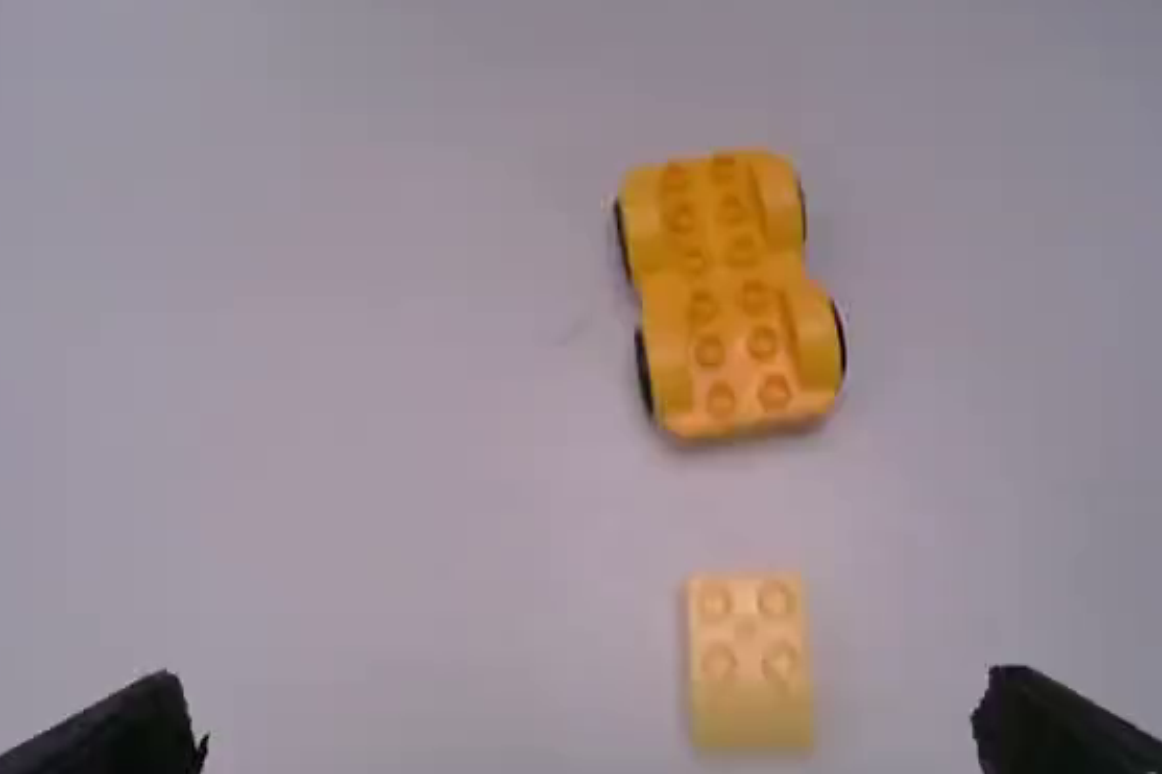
Is the small yellow block at 749,689 over 7 cm across? Nope
Down or up in the picture: which way must the small yellow block at 749,689 go to end up at the black wheel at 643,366? up
